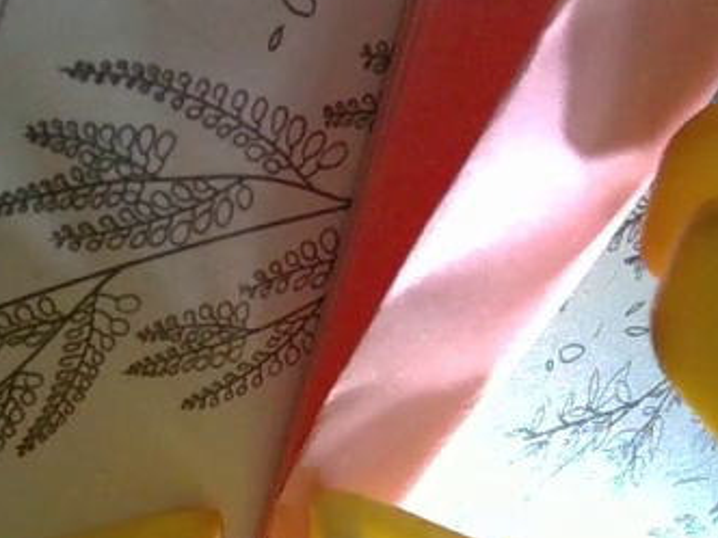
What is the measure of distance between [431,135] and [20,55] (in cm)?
3.9

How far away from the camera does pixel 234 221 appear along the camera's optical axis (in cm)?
7.8

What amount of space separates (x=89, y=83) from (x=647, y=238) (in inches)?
2.09

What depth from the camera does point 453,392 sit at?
0.333 feet

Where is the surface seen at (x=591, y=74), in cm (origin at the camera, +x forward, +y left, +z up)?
(8.5, -2.2, 1.9)

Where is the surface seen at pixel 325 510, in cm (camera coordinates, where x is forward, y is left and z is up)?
(8.5, 0.4, -2.4)

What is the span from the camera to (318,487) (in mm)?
96

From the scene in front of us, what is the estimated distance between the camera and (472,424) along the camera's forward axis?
0.113 m

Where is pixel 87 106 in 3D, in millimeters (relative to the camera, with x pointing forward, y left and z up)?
(65, 22, 13)

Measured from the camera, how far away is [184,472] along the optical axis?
0.282ft

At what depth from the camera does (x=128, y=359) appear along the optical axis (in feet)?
0.251

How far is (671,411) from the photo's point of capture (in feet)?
0.475

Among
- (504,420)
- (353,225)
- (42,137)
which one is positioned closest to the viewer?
(42,137)

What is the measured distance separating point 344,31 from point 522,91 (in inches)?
0.70

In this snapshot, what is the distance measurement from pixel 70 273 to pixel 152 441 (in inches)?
0.84

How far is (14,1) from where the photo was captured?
0.190ft

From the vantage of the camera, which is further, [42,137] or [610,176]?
[610,176]

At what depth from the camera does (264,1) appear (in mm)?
71

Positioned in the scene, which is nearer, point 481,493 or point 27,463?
point 27,463

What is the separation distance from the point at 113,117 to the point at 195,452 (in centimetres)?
3.7

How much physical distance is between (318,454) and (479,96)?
42 millimetres

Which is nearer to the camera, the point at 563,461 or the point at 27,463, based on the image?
the point at 27,463

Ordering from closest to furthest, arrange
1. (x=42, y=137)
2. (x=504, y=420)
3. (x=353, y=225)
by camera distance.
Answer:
1. (x=42, y=137)
2. (x=353, y=225)
3. (x=504, y=420)
